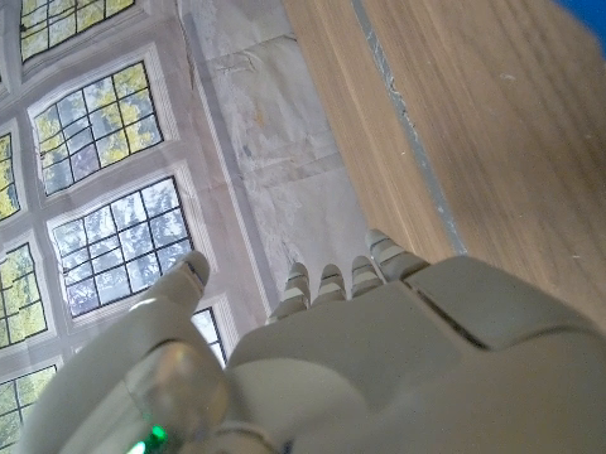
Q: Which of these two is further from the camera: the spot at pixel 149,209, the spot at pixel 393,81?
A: Of the spot at pixel 149,209 and the spot at pixel 393,81, the more remote from the camera is the spot at pixel 149,209.
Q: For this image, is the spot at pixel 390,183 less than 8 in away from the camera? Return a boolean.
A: False
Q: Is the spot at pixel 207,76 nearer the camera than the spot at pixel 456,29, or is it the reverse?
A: Comparing the spot at pixel 207,76 and the spot at pixel 456,29, the smaller distance from the camera belongs to the spot at pixel 456,29.
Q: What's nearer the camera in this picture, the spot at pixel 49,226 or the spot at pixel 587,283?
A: Comparing the spot at pixel 49,226 and the spot at pixel 587,283, the smaller distance from the camera belongs to the spot at pixel 587,283.
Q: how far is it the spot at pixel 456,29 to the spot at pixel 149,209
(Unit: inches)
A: The distance from the spot at pixel 456,29 to the spot at pixel 149,209 is 19.6 in.
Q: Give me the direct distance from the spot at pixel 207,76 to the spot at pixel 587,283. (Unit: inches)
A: The real-world distance between the spot at pixel 207,76 and the spot at pixel 587,283 is approximately 22.5 in.
